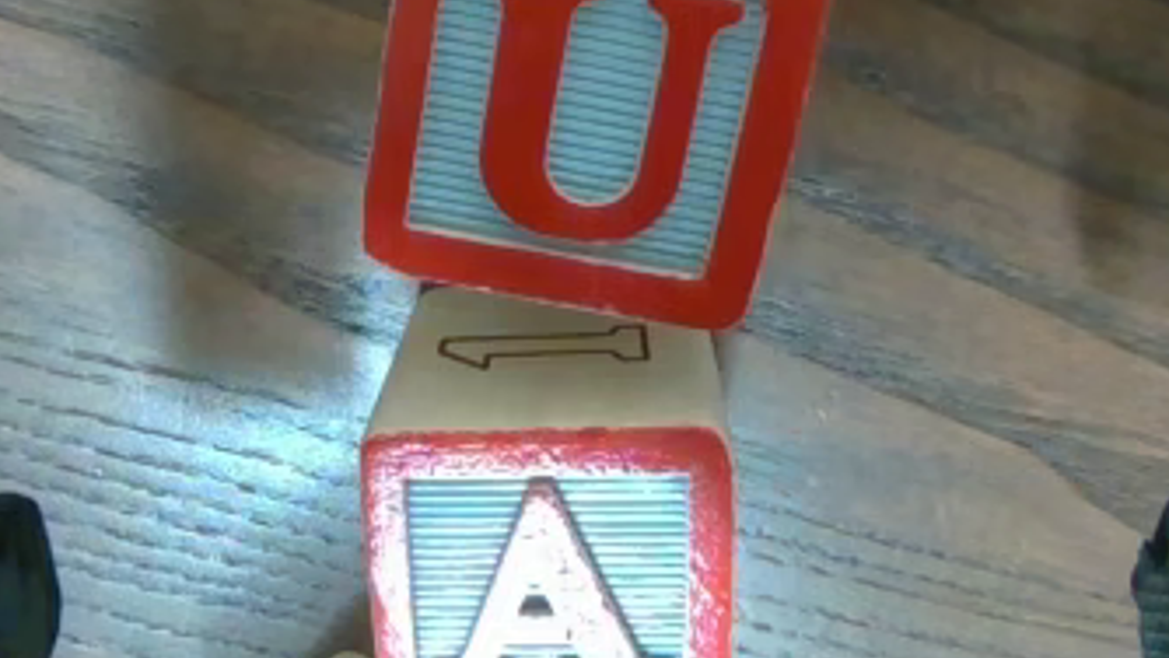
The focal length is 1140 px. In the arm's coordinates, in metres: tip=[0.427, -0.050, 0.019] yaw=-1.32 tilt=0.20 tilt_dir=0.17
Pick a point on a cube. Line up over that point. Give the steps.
Cube: pixel (547, 586)
Where the gripper would land: (575, 564)
Error right in the picture ≈ -0.002 m
Error up in the picture ≈ 0.000 m
Picture right, in the arm's axes = (cos(yaw), sin(yaw)) = (cos(-1.32), sin(-1.32)) = (0.248, -0.969)
Picture up, in the arm's axes = (-sin(yaw), cos(yaw)) = (0.969, 0.248)
Move = error right × picture right + error up × picture up = -0.002 × (0.248, -0.969) + 0.000 × (0.969, 0.248) = (0.000, 0.002) m
Target = tip + move = (0.427, -0.050) + (0.000, 0.002) = (0.427, -0.048) m
Length of the move = √(0.000² + 0.002²) = 0.002 m
Lined up to begin with (within 0.02 m)? 0.002 < 0.02, so yes
